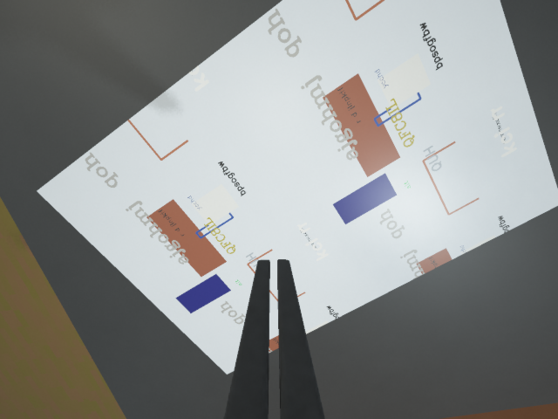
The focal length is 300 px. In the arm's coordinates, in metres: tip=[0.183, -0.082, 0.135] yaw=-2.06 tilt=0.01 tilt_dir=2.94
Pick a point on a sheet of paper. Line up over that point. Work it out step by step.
Sheet of paper: pixel (316, 163)
Spot straight below the gripper: (272, 180)
Gap right in the image: about 0.028 m
Gap up in the image: about 0.011 m
Image right, in the arm's axes = (cos(yaw), sin(yaw)) = (cos(-2.06), sin(-2.06)) = (-0.470, -0.883)
Image up, in the arm's axes = (-sin(yaw), cos(yaw)) = (0.883, -0.470)
Move = gap right * image right + gap up * image up = 0.028 * (-0.470, -0.883) + 0.011 * (0.883, -0.470) = (-0.003, -0.030) m
Target = tip + move = (0.183, -0.082) + (-0.003, -0.030) = (0.180, -0.112) m
Length of the move = sqrt((-0.003)^2 + (-0.030)^2) = 0.030 m
Already lined up (within 0.02 m)? 0.030 >= 0.02, so no
